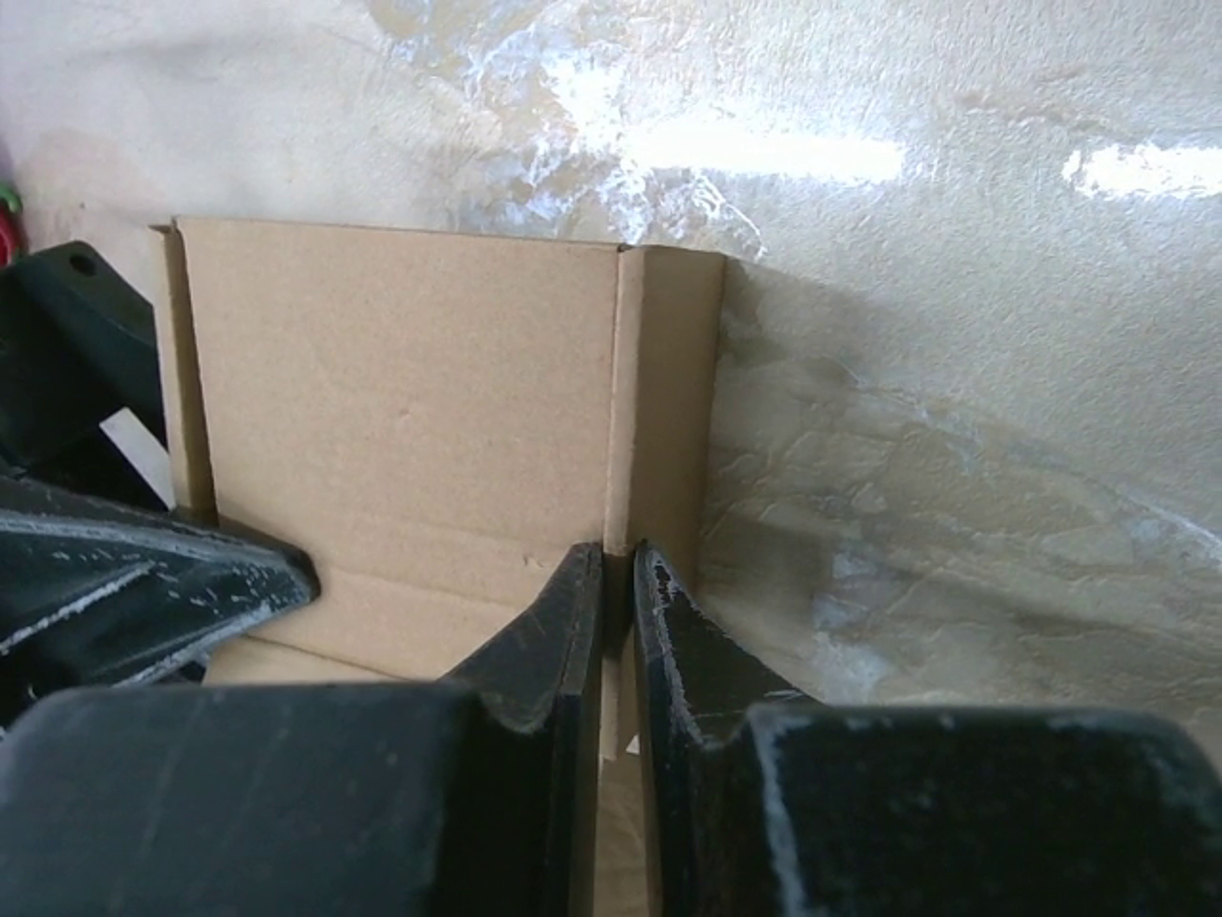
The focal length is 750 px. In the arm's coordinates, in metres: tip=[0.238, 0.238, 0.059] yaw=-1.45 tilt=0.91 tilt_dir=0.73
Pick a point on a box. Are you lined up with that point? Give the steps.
Box: pixel (430, 409)
Where the gripper would land, going straight down: (736, 514)
Gap right in the image ≈ -0.034 m
Gap up in the image ≈ 0.028 m
Image right, in the arm's axes = (cos(yaw), sin(yaw)) = (cos(-1.45), sin(-1.45)) = (0.121, -0.993)
Image up, in the arm's axes = (-sin(yaw), cos(yaw)) = (0.993, 0.121)
Move = gap right × image right + gap up × image up = -0.034 × (0.121, -0.993) + 0.028 × (0.993, 0.121) = (0.024, 0.037) m
New position = tip + move = (0.238, 0.238) + (0.024, 0.037) = (0.262, 0.275) m
Length of the move = √(0.024² + 0.037²) = 0.044 m
Lined up (within 0.02 m)? 0.044 ≥ 0.02, so no
